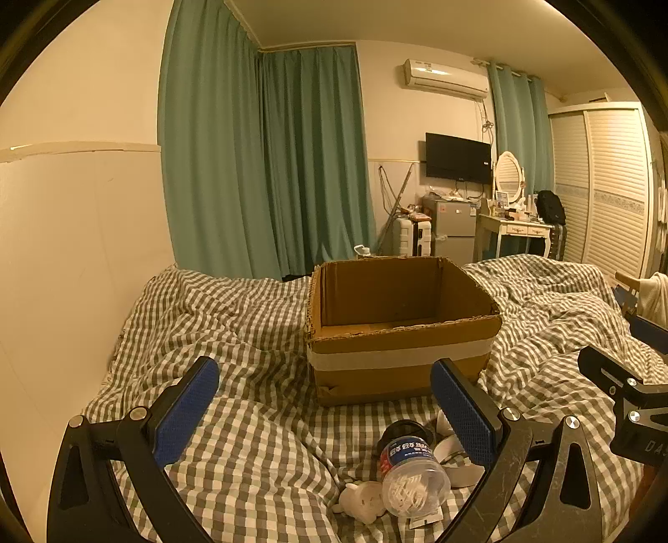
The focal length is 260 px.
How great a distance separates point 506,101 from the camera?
1.645 metres

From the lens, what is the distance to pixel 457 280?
1.422 feet

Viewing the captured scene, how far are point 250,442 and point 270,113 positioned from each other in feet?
8.363

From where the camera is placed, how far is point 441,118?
1907 mm

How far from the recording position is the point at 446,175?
208.2 cm

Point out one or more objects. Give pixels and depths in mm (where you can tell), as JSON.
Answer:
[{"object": "checked bedspread", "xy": [251, 439], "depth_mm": 253}, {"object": "wall", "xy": [63, 272]}, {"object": "small white figurine", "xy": [363, 499], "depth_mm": 195}]

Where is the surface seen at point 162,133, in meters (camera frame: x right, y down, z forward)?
(-0.607, -0.575, 0.698)

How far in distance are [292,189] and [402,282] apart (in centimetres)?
206.9

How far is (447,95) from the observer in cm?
180.5

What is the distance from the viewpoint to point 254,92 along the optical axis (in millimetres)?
1675

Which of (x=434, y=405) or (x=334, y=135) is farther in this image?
(x=334, y=135)

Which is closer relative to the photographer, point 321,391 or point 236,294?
point 321,391

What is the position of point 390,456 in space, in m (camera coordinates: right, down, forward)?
(0.069, 0.177, 0.219)

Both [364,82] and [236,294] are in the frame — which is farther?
[364,82]

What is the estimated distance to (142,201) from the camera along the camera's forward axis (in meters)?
0.637

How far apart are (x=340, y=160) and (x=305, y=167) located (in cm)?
33.4

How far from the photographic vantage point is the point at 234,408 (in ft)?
0.939

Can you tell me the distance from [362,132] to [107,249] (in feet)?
7.262
